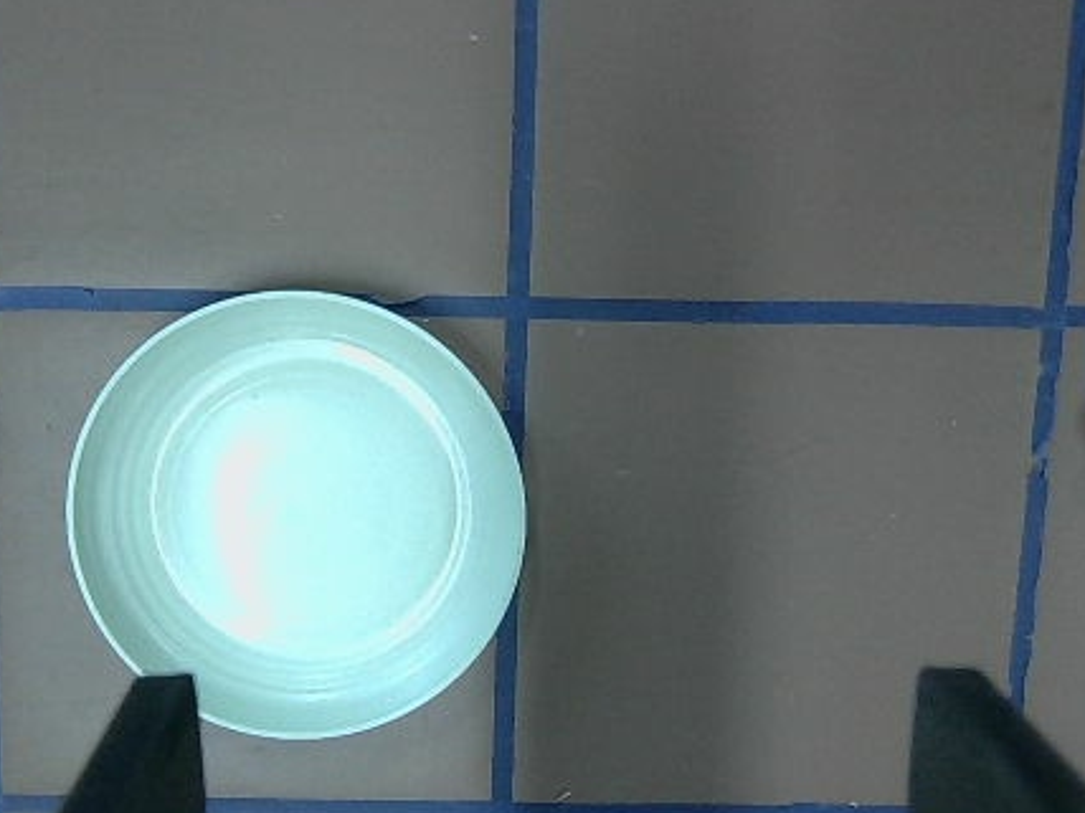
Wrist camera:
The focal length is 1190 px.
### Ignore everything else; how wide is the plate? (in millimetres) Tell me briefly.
The plate: about 196 millimetres.

